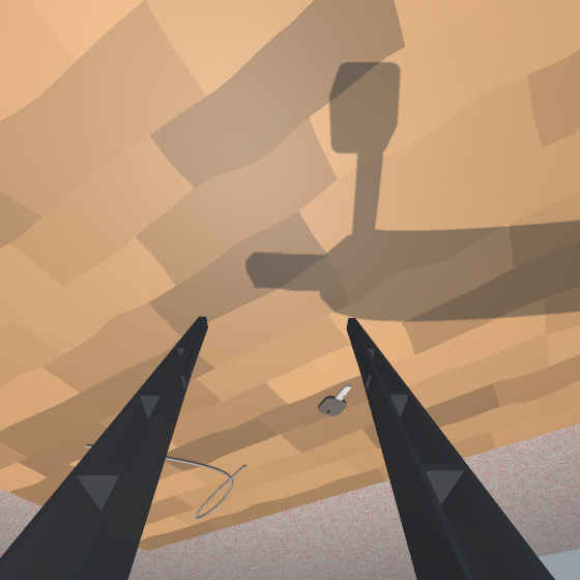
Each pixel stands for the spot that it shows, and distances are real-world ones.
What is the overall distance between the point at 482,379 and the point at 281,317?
211 millimetres

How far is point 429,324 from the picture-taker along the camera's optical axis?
0.771 feet

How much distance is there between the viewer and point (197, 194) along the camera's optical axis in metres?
0.177

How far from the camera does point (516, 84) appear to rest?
0.151 m

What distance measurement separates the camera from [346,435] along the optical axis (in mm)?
313

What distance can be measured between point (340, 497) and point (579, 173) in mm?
2641

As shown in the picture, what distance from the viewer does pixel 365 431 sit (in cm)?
31.0

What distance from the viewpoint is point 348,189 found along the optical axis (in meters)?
0.178

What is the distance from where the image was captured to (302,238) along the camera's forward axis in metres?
0.194

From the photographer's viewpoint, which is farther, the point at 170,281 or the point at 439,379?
the point at 439,379

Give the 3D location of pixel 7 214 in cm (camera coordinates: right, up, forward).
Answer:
(-18.6, 4.9, 18.2)

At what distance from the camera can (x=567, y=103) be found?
156 mm

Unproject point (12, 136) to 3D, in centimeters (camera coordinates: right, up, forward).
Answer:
(-16.0, 8.9, 15.9)

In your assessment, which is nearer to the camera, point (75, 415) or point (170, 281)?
point (170, 281)

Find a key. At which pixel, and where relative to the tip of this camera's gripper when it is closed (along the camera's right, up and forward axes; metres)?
[334, 403], offset (0.051, -0.098, 0.138)

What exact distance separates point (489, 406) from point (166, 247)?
350 mm

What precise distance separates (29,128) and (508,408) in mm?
461

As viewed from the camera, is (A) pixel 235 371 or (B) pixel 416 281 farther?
(A) pixel 235 371
